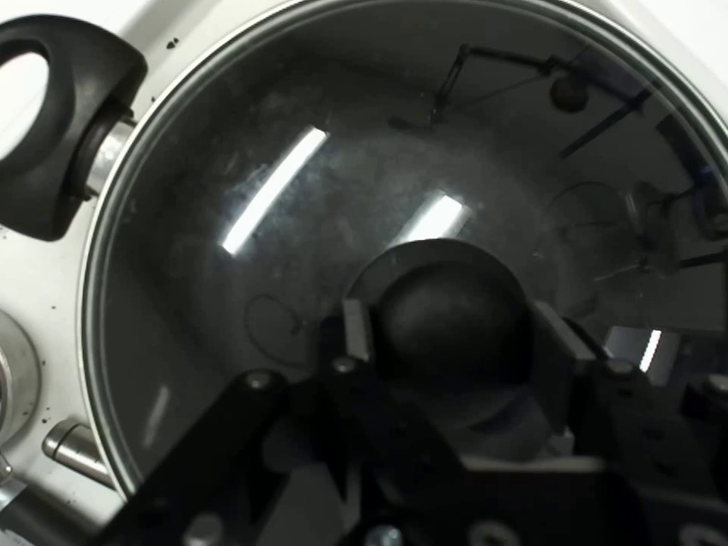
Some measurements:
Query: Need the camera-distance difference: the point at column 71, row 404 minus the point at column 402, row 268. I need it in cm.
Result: 15.1 centimeters
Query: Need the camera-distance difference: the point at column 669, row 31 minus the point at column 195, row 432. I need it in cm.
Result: 20.8 centimeters
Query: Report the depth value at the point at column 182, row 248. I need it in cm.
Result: 19.7 centimeters
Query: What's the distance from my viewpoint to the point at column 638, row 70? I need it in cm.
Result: 20.1 centimeters
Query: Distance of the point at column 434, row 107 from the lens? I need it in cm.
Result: 20.3 centimeters
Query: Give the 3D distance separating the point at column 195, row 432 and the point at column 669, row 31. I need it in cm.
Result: 32.7 centimeters
